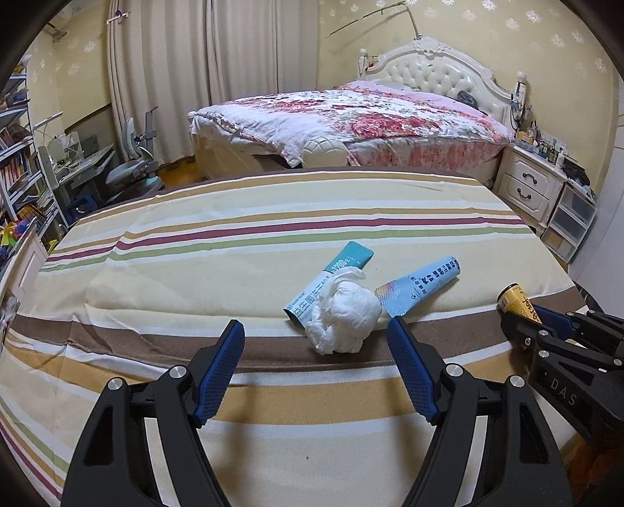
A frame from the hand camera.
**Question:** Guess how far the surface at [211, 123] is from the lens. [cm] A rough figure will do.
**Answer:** Approx. 99 cm.

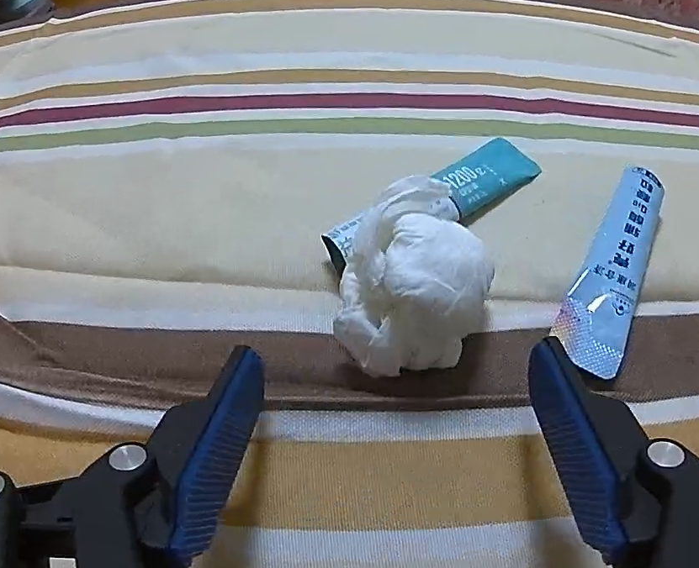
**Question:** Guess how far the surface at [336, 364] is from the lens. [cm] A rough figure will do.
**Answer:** Approx. 14 cm.

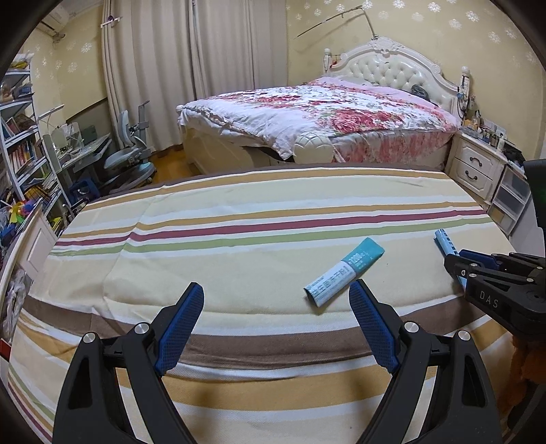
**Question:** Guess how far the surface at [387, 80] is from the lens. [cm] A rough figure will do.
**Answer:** Approx. 157 cm.

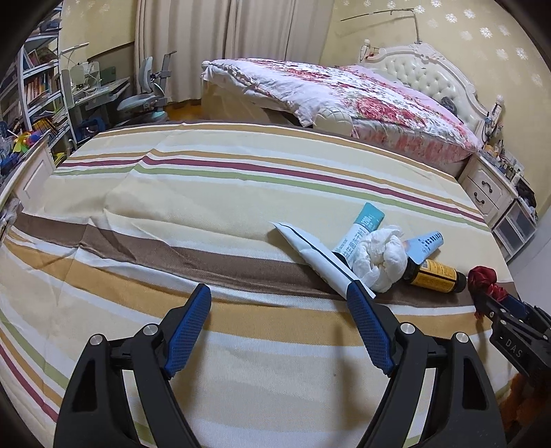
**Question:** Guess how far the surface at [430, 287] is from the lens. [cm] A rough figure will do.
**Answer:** Approx. 14 cm.

